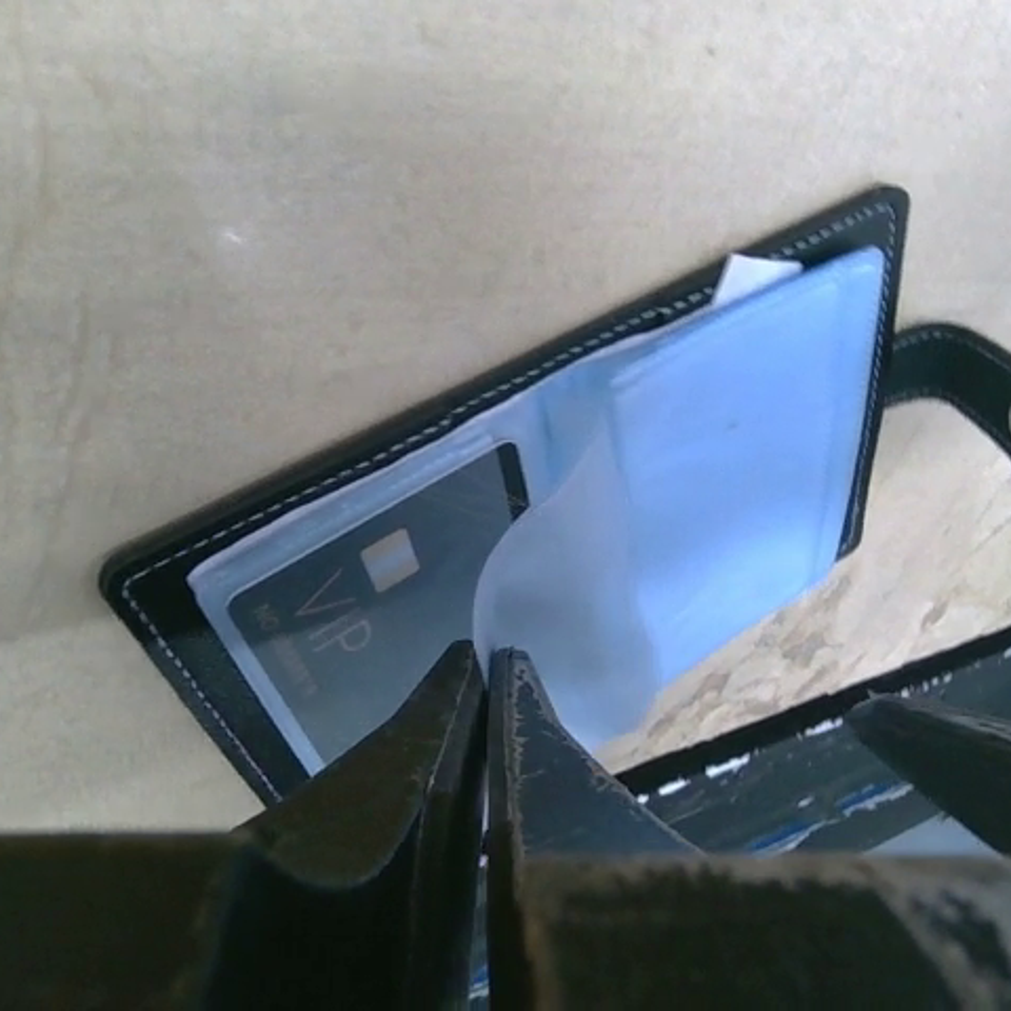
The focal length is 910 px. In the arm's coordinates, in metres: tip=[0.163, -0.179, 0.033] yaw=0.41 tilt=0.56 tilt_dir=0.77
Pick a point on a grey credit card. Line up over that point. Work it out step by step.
Grey credit card: at (348, 622)
Spot straight below the gripper: (433, 586)
Error right in the picture ≈ -0.017 m
Error up in the picture ≈ -0.001 m
Picture right, in the arm's axes = (cos(yaw), sin(yaw)) = (cos(0.41), sin(0.41)) = (0.917, 0.399)
Picture up, in the arm's axes = (-sin(yaw), cos(yaw)) = (-0.399, 0.917)
Move = error right × picture right + error up × picture up = -0.017 × (0.917, 0.399) + (-0.001) × (-0.399, 0.917) = (-0.015, -0.008) m
Target = tip + move = (0.163, -0.179) + (-0.015, -0.008) = (0.148, -0.187) m
Distance to move = √((-0.015)² + (-0.008)²) = 0.017 m
Already lined up (within 0.02 m)? 0.017 < 0.02, so yes
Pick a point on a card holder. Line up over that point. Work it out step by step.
Card holder: at (607, 500)
Spot straight below the gripper: (433, 586)
Error right in the picture ≈ 0.036 m
Error up in the picture ≈ 0.006 m
Picture right, in the arm's axes = (cos(yaw), sin(yaw)) = (cos(0.41), sin(0.41)) = (0.917, 0.399)
Picture up, in the arm's axes = (-sin(yaw), cos(yaw)) = (-0.399, 0.917)
Move = error right × picture right + error up × picture up = 0.036 × (0.917, 0.399) + 0.006 × (-0.399, 0.917) = (0.031, 0.020) m
Target = tip + move = (0.163, -0.179) + (0.031, 0.020) = (0.194, -0.159) m
Distance to move = √(0.031² + 0.020²) = 0.037 m
Already lined up (within 0.02 m)? 0.037 ≥ 0.02, so no
